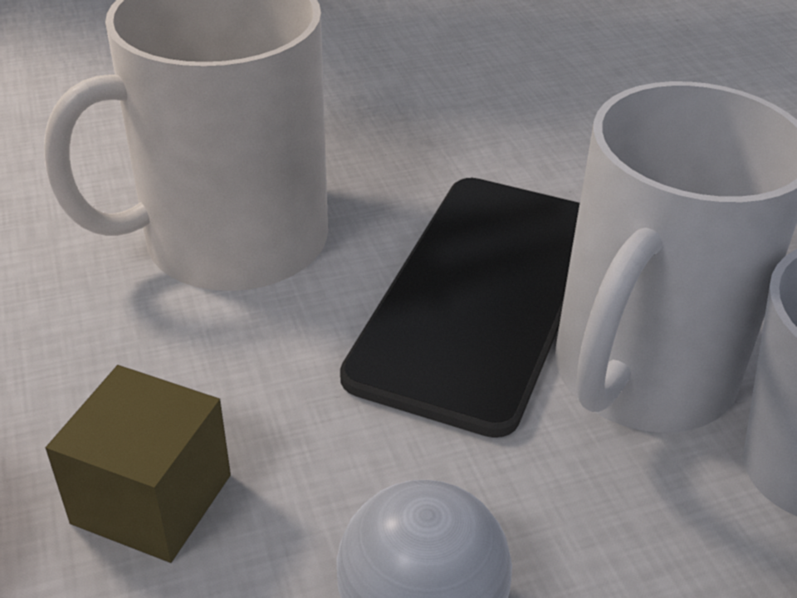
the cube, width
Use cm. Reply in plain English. About 6.2 cm across.
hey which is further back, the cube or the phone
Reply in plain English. The phone is further away.
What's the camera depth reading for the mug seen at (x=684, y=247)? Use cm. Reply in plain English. Roughly 34.3 cm from the viewpoint.
